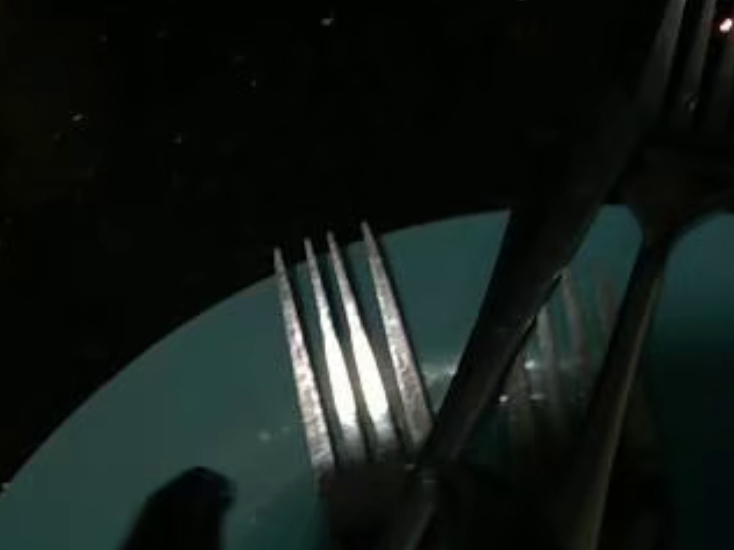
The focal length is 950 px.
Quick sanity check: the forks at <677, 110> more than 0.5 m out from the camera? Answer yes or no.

no

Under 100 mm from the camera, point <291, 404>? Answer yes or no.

no

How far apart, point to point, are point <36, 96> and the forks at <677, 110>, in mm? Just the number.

189

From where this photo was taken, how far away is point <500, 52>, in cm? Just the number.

23.9

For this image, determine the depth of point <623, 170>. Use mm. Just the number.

185

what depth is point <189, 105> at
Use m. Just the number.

0.260

